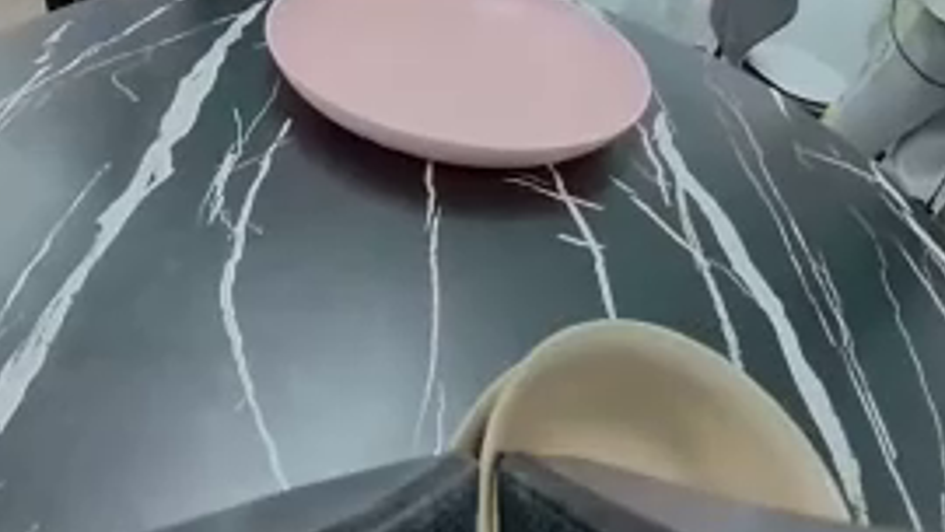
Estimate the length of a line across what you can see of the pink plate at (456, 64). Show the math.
Actual size ~ 23.6 cm
Edges: (263, 26), (647, 103)
Apparent size = sqrt((647 - 263)**2 + (103 - 26)**2) = 392 px
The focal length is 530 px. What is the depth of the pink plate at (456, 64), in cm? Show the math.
Depth = focal length * actual size / apparent size = 530 * 23.6 / 392 = 31.9 cm
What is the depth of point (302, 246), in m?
0.225
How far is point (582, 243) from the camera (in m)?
0.260
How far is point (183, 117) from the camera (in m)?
0.271
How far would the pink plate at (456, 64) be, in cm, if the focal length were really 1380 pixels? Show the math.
Depth = focal length * actual size / apparent size = 1380 * 23.6 / 392 = 83.1 cm
